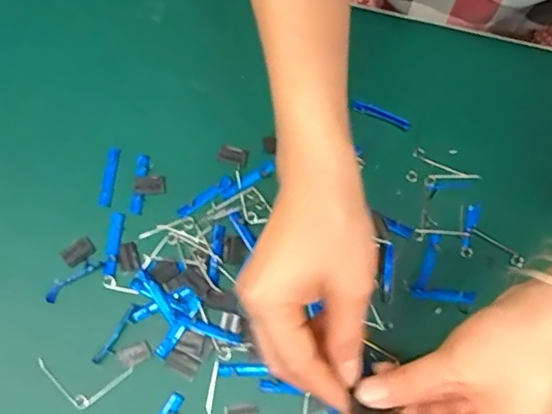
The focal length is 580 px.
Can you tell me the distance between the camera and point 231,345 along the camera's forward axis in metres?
0.383

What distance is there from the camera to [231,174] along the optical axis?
419 mm

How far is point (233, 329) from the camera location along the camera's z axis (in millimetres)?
385

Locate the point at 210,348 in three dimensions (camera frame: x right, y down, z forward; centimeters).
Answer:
(-4.2, 9.3, 38.4)

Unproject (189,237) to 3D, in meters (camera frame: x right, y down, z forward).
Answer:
(-0.059, 0.021, 0.405)

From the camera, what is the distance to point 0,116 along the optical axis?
0.470m

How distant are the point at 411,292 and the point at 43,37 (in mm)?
350

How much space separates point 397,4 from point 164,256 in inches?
10.80

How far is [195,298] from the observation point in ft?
1.284

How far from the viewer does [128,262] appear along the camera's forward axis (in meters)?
0.404

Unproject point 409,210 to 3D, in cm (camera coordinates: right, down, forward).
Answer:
(9.6, 0.3, 41.1)

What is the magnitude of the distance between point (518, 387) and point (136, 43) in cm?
35.9

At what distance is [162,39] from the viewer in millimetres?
458

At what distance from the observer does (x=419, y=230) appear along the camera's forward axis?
1.332 feet

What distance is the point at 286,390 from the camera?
0.375 m
